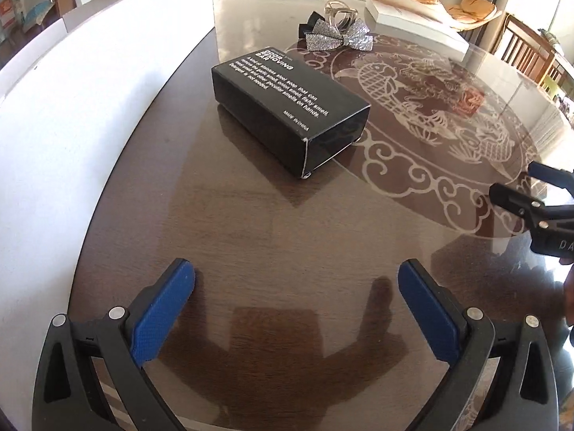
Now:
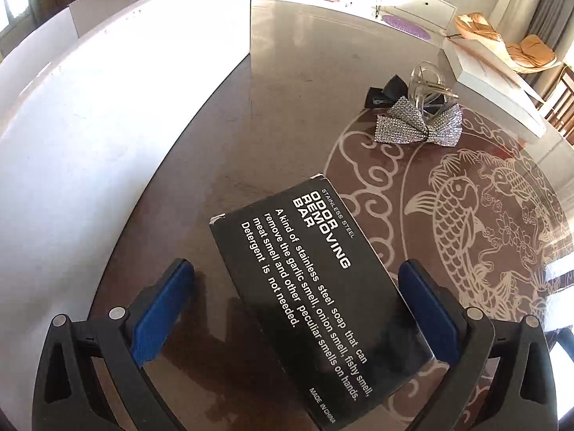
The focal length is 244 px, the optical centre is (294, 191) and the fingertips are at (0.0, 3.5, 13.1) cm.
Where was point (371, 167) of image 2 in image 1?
[307, 60]
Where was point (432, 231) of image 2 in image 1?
[359, 84]
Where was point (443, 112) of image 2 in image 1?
[351, 25]
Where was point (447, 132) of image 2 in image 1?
[359, 38]
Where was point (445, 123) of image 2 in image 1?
[355, 32]
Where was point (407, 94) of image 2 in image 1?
[323, 19]
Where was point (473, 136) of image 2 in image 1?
[390, 47]
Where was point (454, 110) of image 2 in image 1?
[360, 23]
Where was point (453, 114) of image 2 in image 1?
[359, 25]
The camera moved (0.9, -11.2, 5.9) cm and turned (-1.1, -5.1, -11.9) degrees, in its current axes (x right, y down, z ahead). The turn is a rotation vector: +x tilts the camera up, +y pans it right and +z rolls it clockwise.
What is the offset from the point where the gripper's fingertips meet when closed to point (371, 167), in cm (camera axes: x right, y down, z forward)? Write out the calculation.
Same point in image 1: (307, 60)
Lens distortion: too large to triangulate
Estimated depth: about 15.6 cm
Right of the camera: about 5.1 cm
Down from the camera: about -1.6 cm
Offset = (right, down, depth) - fingertips = (5.1, -1.6, 15.6) - (0.0, 3.5, 13.1) = (5.1, -5.1, 2.5) cm
Between the fingers? no
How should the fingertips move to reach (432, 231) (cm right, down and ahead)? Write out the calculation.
Same point in image 1: (359, 84)
Lens distortion: too large to triangulate
Estimated depth: about 13.6 cm
Right of the camera: about 8.8 cm
Down from the camera: about 2.5 cm
Offset = (right, down, depth) - fingertips = (8.8, 2.5, 13.6) - (0.0, 3.5, 13.1) = (8.8, -1.0, 0.5) cm
Between the fingers? no
